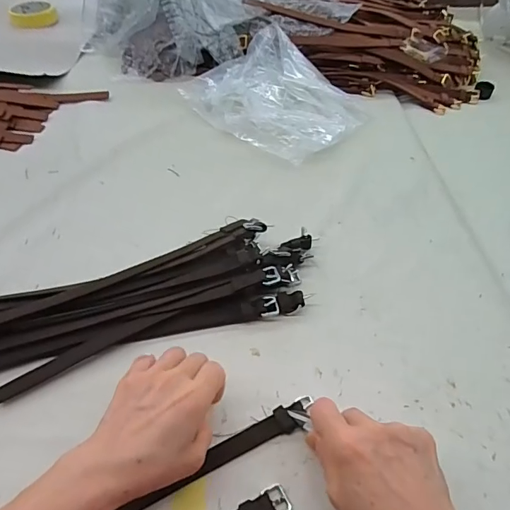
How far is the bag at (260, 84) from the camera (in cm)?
63.6
